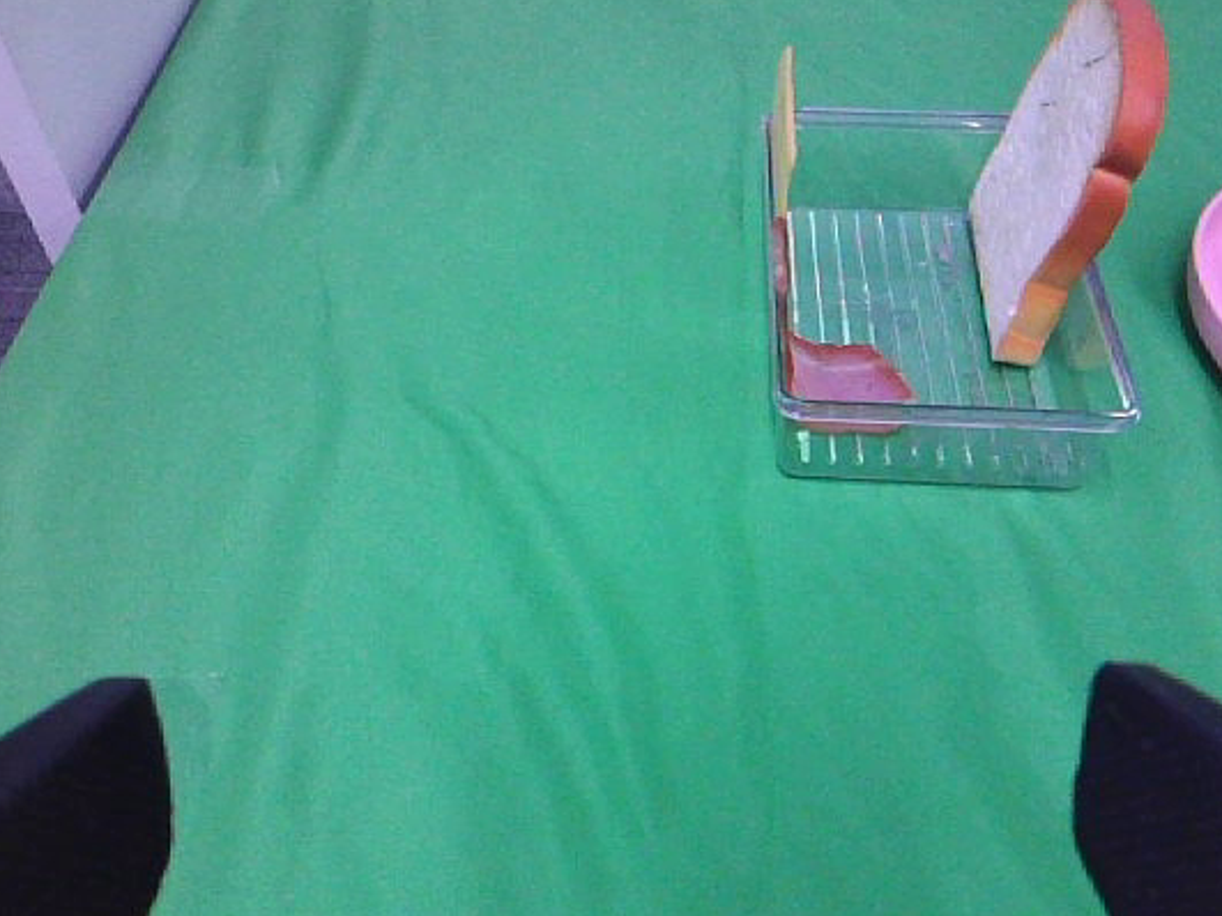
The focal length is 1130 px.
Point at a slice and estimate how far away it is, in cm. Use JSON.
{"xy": [1052, 189], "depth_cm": 45.9}
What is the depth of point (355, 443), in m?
0.468
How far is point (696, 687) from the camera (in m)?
0.398
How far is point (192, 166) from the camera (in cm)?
58.3
